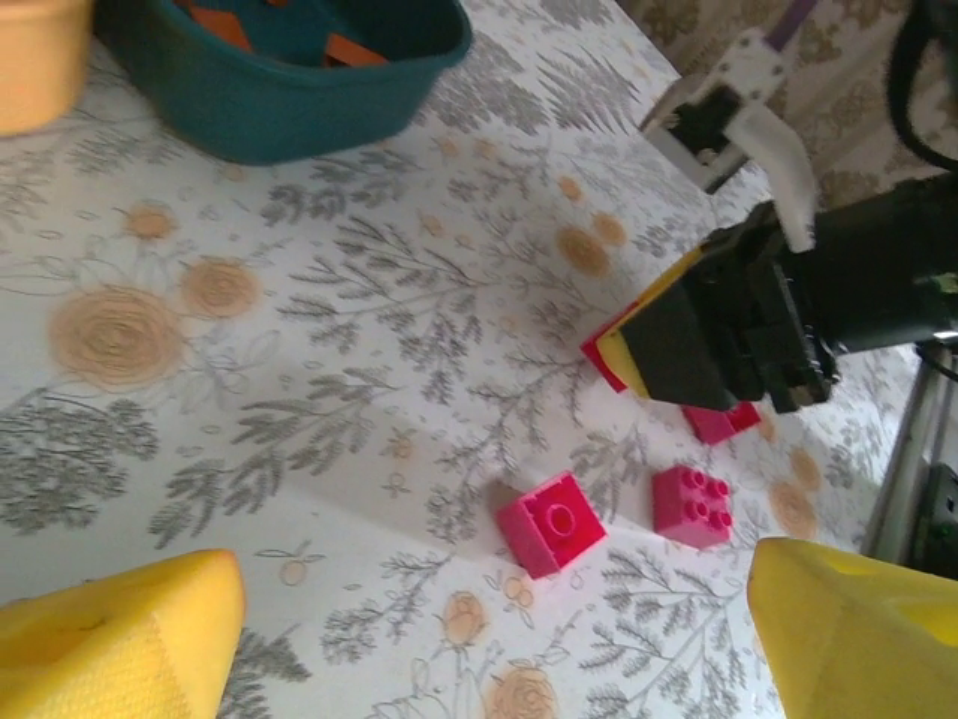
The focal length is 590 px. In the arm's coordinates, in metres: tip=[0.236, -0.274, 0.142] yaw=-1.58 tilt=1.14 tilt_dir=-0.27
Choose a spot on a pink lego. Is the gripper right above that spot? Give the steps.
Pink lego: pixel (550, 525)
Spot straight below the gripper: (303, 672)
Gap right in the picture ≈ 0.082 m
Gap up in the picture ≈ 0.055 m
Picture right, in the arm's axes = (cos(yaw), sin(yaw)) = (cos(-1.58), sin(-1.58)) = (-0.009, -1.000)
Picture up, in the arm's axes = (-sin(yaw), cos(yaw)) = (1.000, -0.009)
Move = gap right * picture right + gap up * picture up = 0.082 * (-0.009, -1.000) + 0.055 * (1.000, -0.009) = (0.054, -0.082) m
New position = tip + move = (0.236, -0.274) + (0.054, -0.082) = (0.290, -0.356) m
Distance to move = sqrt(0.054^2 + (-0.082)^2) = 0.098 m
Lined up (within 0.02 m)? 0.098 >= 0.02, so no
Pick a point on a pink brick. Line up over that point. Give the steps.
Pink brick: pixel (713, 427)
Spot straight below the gripper: (303, 672)
Gap right in the picture ≈ 0.205 m
Gap up in the picture ≈ 0.134 m
Picture right, in the arm's axes = (cos(yaw), sin(yaw)) = (cos(-1.58), sin(-1.58)) = (-0.009, -1.000)
Picture up, in the arm's axes = (-sin(yaw), cos(yaw)) = (1.000, -0.009)
Move = gap right * picture right + gap up * picture up = 0.205 * (-0.009, -1.000) + 0.134 * (1.000, -0.009) = (0.132, -0.206) m
New position = tip + move = (0.236, -0.274) + (0.132, -0.206) = (0.368, -0.480) m
Distance to move = sqrt(0.132^2 + (-0.206)^2) = 0.245 m
Lined up before moving (within 0.02 m)? 0.245 >= 0.02, so no
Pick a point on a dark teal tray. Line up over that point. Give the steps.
Dark teal tray: pixel (261, 108)
Spot straight below the gripper: (303, 672)
Gap right in the picture ≈ -0.065 m
Gap up in the picture ≈ 0.192 m
Picture right, in the arm's axes = (cos(yaw), sin(yaw)) = (cos(-1.58), sin(-1.58)) = (-0.009, -1.000)
Picture up, in the arm's axes = (-sin(yaw), cos(yaw)) = (1.000, -0.009)
Move = gap right * picture right + gap up * picture up = -0.065 * (-0.009, -1.000) + 0.192 * (1.000, -0.009) = (0.193, 0.063) m
New position = tip + move = (0.236, -0.274) + (0.193, 0.063) = (0.429, -0.211) m
Distance to move = sqrt(0.193^2 + 0.063^2) = 0.203 m
Lined up before moving (within 0.02 m)? 0.203 >= 0.02, so no
